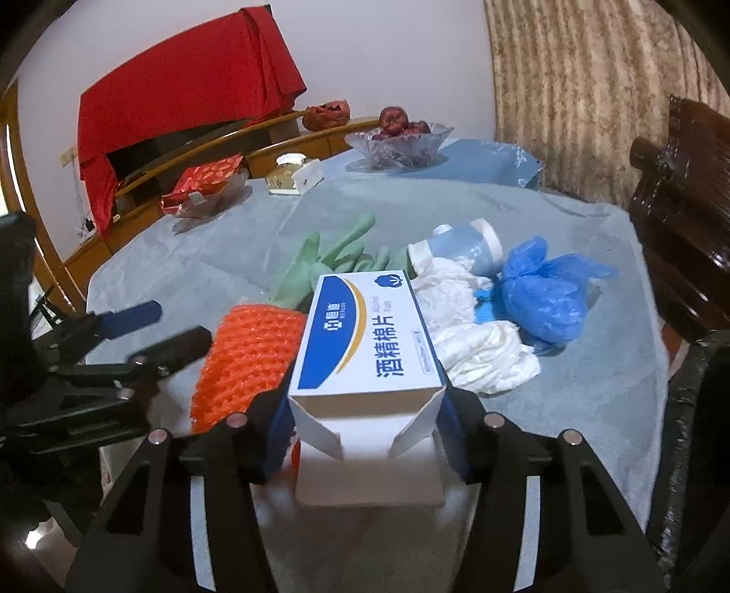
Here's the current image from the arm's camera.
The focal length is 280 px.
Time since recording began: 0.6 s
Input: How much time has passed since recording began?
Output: 0.6 seconds have passed since recording began.
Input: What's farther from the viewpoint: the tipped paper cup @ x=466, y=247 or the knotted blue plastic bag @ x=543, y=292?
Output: The tipped paper cup.
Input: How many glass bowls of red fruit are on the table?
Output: One bowl
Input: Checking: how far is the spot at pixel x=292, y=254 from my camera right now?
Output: Approximately 0.353 m.
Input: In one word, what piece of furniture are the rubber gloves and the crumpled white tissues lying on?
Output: Table
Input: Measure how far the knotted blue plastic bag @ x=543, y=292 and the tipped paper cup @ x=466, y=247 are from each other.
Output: Approximately 0.071 m.
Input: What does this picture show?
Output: A black gripper holds an open white and blue box over a covered table with green gloves, crumpled white tissues, a blue plastic bag and an orange mesh item, with a bowl of red fruit in the background.
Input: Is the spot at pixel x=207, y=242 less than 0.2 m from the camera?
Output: No.
